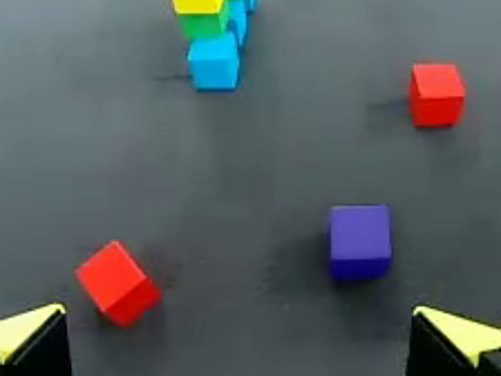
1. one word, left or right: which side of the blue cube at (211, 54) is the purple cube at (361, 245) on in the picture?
right
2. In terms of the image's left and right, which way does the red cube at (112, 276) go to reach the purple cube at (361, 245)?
right
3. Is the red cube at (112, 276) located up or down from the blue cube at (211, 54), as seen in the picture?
down
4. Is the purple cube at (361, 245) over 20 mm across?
yep
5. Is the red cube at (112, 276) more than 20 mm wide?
yep
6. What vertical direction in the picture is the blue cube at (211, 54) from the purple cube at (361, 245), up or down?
up
